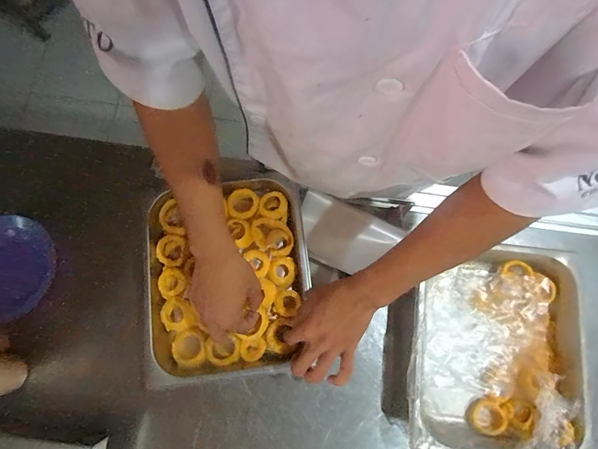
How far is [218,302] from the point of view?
17.62 inches

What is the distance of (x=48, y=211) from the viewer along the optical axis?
61.3 centimetres

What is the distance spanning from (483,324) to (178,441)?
548 millimetres

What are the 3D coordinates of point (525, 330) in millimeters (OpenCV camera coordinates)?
(374, 174, 554)

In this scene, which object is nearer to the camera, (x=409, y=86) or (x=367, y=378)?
(x=409, y=86)

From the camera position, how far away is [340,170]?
444 mm

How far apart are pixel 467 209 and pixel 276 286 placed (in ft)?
1.049

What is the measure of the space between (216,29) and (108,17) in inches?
4.38

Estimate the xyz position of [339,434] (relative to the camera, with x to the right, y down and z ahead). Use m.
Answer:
(0.066, 0.339, 0.545)

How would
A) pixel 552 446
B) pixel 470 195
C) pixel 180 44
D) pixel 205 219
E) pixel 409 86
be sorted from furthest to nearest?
pixel 552 446 → pixel 205 219 → pixel 470 195 → pixel 180 44 → pixel 409 86

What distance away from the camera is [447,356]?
0.565m

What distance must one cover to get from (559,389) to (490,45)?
0.545m

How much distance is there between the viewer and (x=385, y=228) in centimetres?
61.0

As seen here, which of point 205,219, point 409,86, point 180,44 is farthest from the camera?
point 205,219

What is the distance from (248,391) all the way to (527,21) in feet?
1.873

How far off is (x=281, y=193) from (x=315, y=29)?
1.298 feet

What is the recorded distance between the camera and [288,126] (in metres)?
0.365

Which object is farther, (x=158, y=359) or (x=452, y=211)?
(x=158, y=359)

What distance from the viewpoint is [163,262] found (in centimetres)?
57.1

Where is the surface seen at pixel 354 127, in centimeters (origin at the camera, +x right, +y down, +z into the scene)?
(5.3, -9.2, 33.2)

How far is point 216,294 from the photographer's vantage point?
0.446 m

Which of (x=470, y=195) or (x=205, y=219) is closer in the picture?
(x=470, y=195)

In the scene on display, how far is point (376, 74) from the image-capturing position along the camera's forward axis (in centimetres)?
25.3
